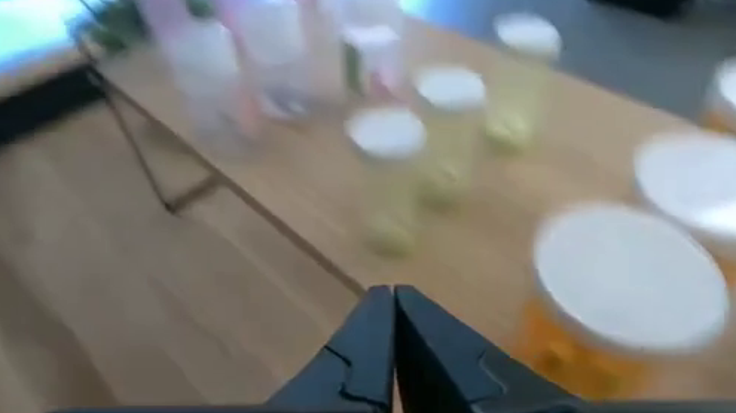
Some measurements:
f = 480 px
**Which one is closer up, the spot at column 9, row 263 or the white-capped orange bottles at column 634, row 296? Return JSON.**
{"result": "white-capped orange bottles at column 634, row 296"}

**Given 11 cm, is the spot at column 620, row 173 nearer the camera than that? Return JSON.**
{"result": false}

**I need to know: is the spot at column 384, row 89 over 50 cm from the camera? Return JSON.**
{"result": false}

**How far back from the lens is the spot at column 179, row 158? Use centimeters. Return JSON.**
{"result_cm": 49.0}

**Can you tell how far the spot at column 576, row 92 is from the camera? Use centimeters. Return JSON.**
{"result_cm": 28.9}

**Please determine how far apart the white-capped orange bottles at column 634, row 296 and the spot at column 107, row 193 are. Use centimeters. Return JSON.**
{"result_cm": 46.4}

